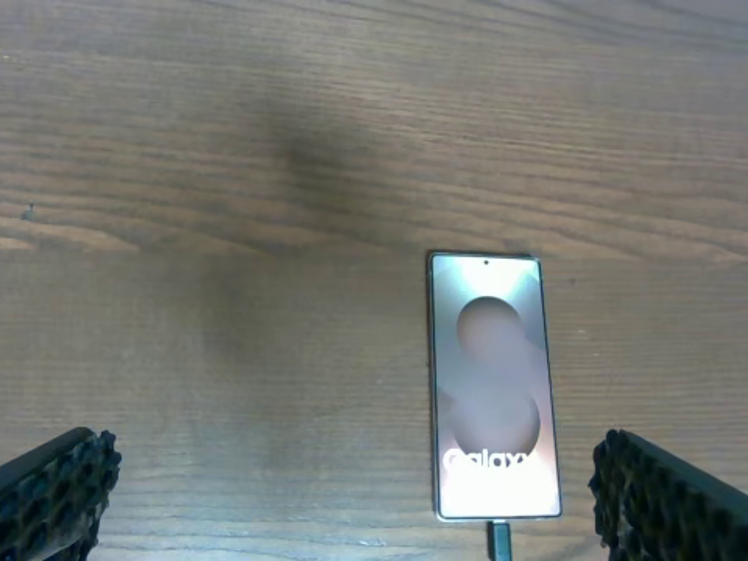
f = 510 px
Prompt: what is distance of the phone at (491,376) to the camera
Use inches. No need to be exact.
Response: approximately 12 in

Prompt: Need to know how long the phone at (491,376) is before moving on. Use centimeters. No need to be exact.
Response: approximately 16 cm

